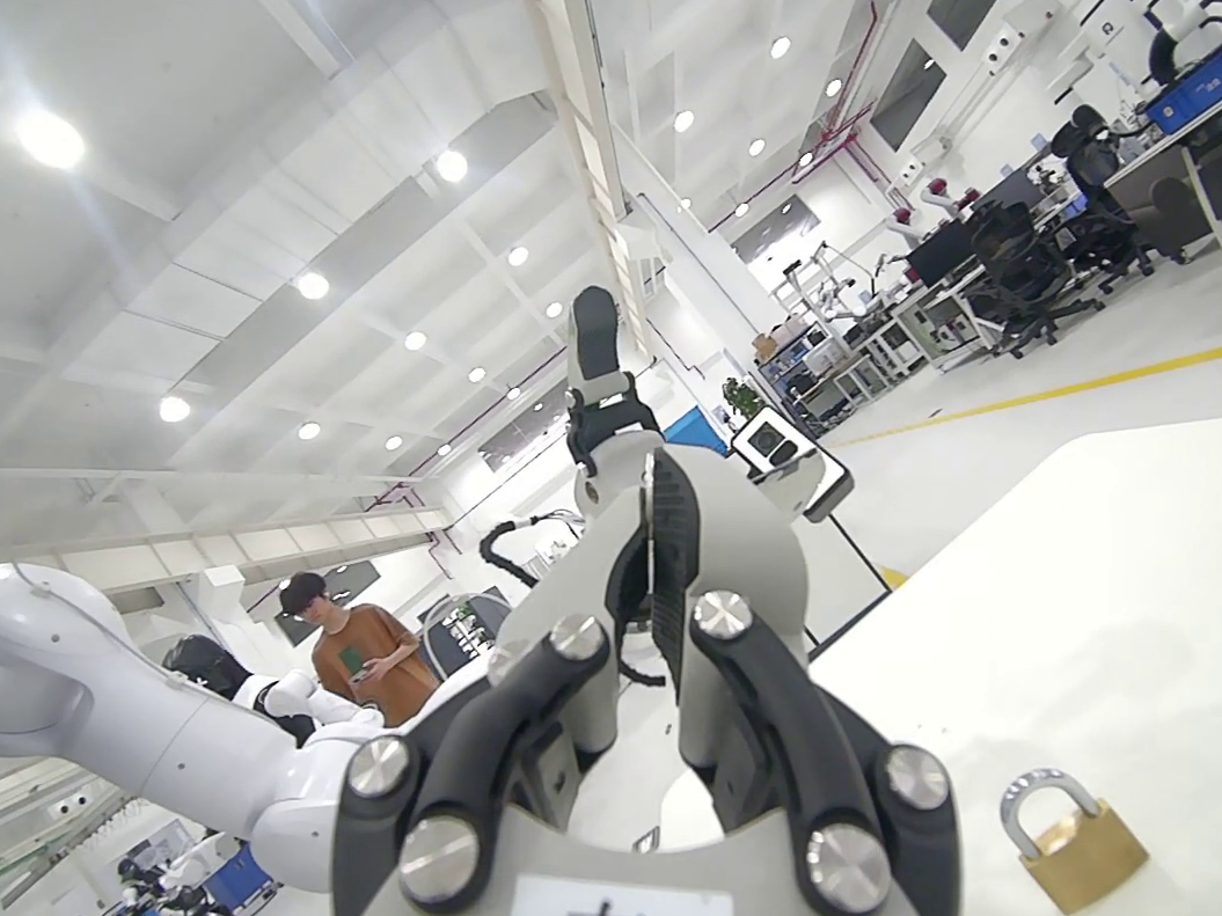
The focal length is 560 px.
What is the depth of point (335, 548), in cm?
664.7
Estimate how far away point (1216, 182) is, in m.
2.282
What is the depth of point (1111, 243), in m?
3.727
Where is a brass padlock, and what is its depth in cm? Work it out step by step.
Pixel: (1087, 855)
Edges: (1025, 866), (1105, 802)
Apparent size = sqrt((1105 - 1025)^2 + (866 - 802)^2) = 102 px
Actual size: about 4.4 cm
Depth = focal length * actual size / apparent size = 560 * 4.4 / 102 = 24.2 cm
